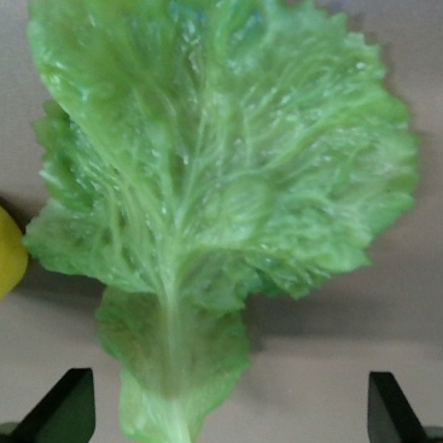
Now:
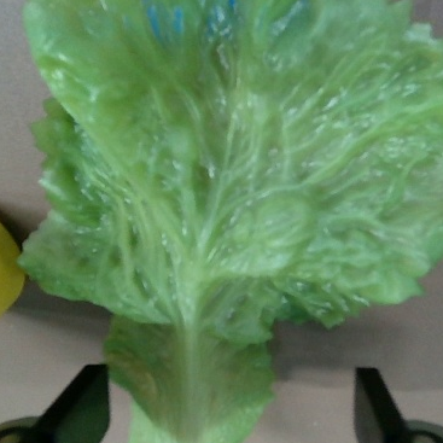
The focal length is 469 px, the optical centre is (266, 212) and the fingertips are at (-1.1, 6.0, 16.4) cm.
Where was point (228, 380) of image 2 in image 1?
[207, 345]
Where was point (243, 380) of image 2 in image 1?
[220, 347]
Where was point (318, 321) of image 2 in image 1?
[286, 293]
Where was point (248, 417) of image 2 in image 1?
[226, 381]
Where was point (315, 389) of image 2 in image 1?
[289, 358]
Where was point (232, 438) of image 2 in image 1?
[212, 399]
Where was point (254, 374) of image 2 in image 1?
[230, 341]
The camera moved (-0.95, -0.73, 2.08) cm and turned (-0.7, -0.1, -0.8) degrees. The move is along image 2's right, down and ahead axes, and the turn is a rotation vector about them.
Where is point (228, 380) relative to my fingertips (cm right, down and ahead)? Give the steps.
Match in image 1: (207, 345)
Lens distortion: small
Without the rotation = (207, 345) rotated by (0.7, 0.1, 0.8) degrees = (206, 338)
Shift in y = 338 - 380 = -42 px
Pixels from centre = 338 - 212 = 126 px
Depth = (focal length * move down - pixels from centre * move ahead) / shift = (469 * (-0.73) - 126 * 2.08) / (-42) = (-342.37 - 262.08) / (-42) = -604.45 / (-42) = 14.4 cm
Right of the camera = (x - centre x) * depth / focal length = (228 - 266) * 14.4 / 469 = -1.2 cm
Down from the camera = (y - centre y) * depth / focal length = (380 - 212) * 14.4 / 469 = 5.2 cm
Offset = (right, down, depth) - fingertips = (-1.2, 5.2, 14.4) - (-1.1, 6.0, 16.4) = (-0.1, -0.8, -2.0) cm
Would closing now pinch that exact spot? maybe
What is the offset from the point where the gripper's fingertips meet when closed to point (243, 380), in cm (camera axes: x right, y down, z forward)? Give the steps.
Match in image 1: (220, 347)
Lens distortion: small
Without the rotation = (220, 347) rotated by (0.7, 0.1, 0.8) degrees = (219, 340)
Shift in y = 340 - 380 = -40 px
Pixels from centre = 340 - 212 = 128 px
Depth = (focal length * move down - pixels from centre * move ahead) / shift = (469 * (-0.73) - 128 * 2.08) / (-40) = (-342.37 - 266.24) / (-40) = -608.61 / (-40) = 15.2 cm
Right of the camera = (x - centre x) * depth / focal length = (243 - 266) * 15.2 / 469 = -0.7 cm
Down from the camera = (y - centre y) * depth / focal length = (380 - 212) * 15.2 / 469 = 5.4 cm
Offset = (right, down, depth) - fingertips = (-0.7, 5.4, 15.2) - (-1.1, 6.0, 16.4) = (0.4, -0.6, -1.2) cm
Would closing now pinch that exact spot? yes
